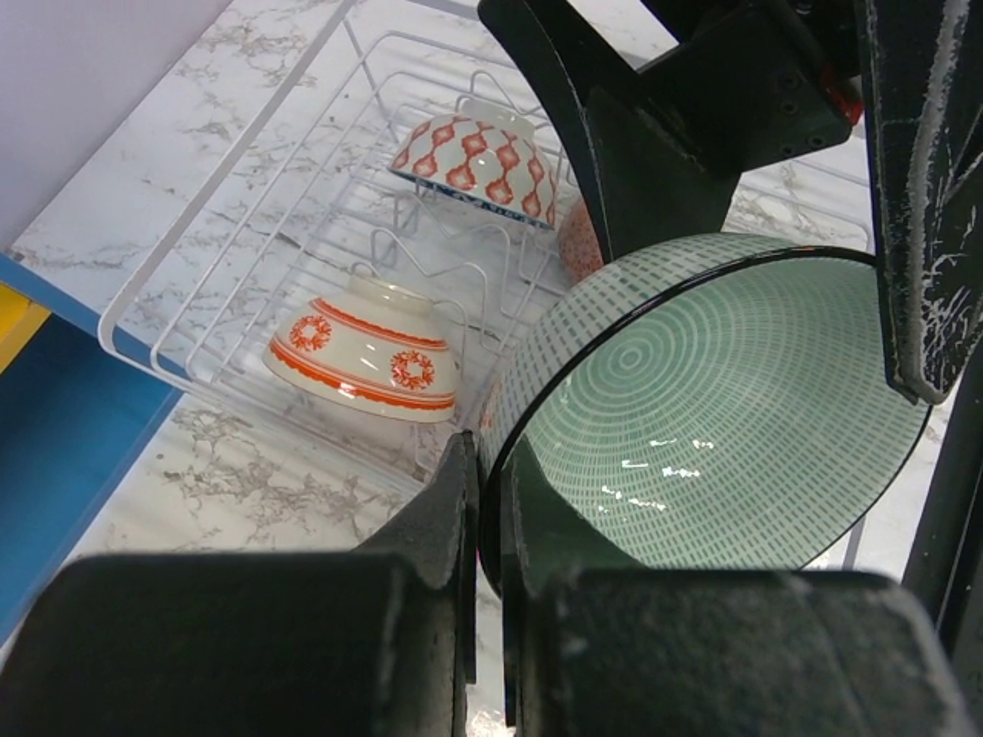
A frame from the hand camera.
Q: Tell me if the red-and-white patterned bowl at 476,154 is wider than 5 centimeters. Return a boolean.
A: True
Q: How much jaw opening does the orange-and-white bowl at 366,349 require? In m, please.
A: 0.095 meters, roughly.
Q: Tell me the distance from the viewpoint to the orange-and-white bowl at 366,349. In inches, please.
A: The orange-and-white bowl at 366,349 sits about 12.0 inches away.
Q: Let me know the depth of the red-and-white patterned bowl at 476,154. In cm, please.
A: It's about 34.4 centimeters away.
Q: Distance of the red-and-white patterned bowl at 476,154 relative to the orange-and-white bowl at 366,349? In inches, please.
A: Approximately 5.2 inches.
